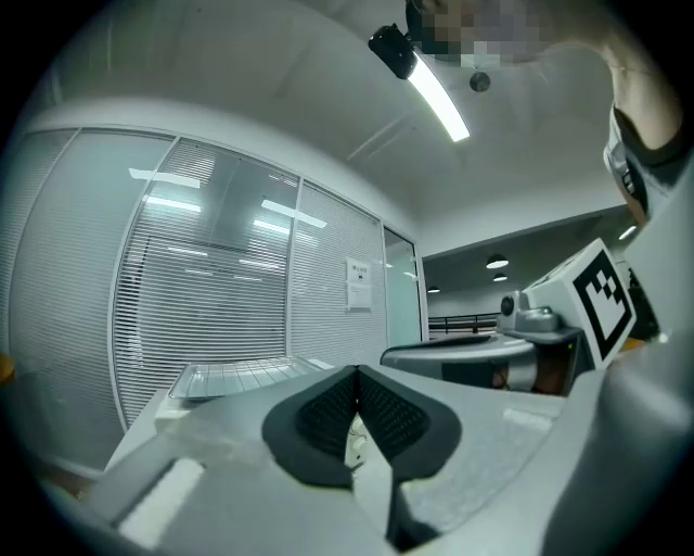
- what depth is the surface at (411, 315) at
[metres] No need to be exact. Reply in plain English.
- The camera is 2.1 m from the surface at (411, 315).
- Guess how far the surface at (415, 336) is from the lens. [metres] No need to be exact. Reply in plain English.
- It's about 2.1 m away.
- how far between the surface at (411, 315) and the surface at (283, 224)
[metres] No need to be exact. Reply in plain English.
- They're about 1.9 m apart.
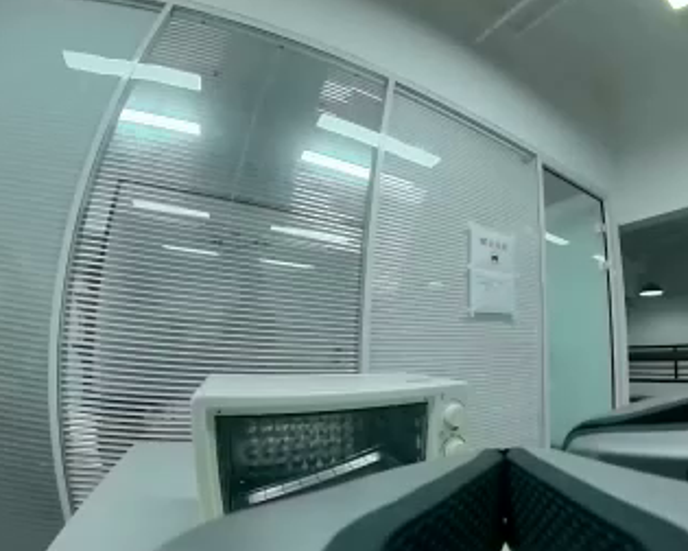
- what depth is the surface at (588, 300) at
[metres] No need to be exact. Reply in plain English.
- The camera is 1.8 m from the surface at (588, 300).
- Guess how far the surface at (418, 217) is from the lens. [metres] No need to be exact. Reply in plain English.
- It's about 1.5 m away.
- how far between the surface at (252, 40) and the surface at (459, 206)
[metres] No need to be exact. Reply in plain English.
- They're about 1.3 m apart.
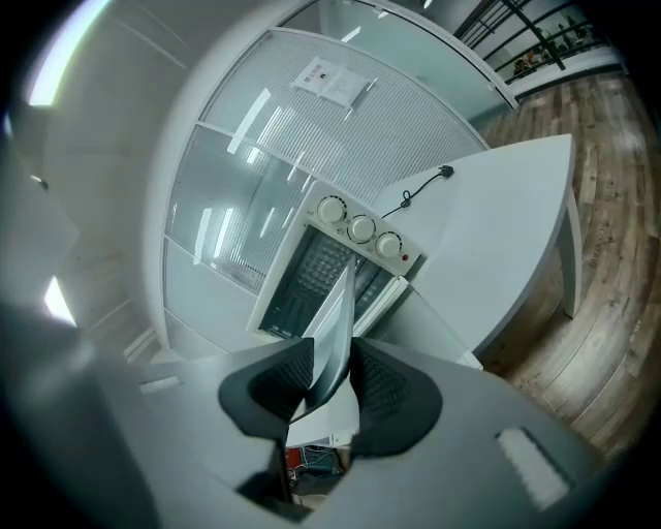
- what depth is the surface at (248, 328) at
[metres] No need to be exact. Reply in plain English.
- The camera is 0.4 m from the surface at (248, 328).
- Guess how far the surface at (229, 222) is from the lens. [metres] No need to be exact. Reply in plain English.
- It's about 1.1 m away.
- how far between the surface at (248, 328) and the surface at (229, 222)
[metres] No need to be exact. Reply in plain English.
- They're about 1.0 m apart.
